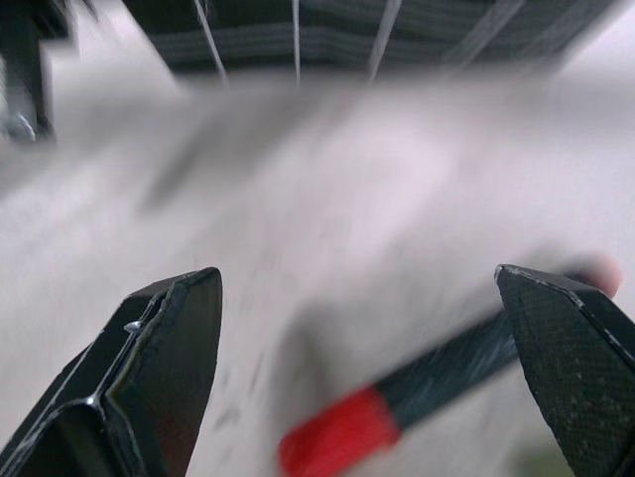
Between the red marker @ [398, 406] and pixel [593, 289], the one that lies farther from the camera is the red marker @ [398, 406].
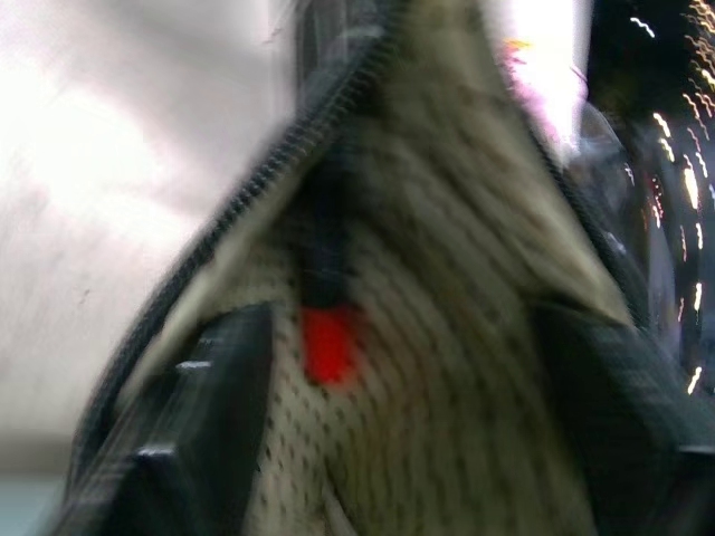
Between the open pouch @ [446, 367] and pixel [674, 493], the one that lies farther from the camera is the open pouch @ [446, 367].
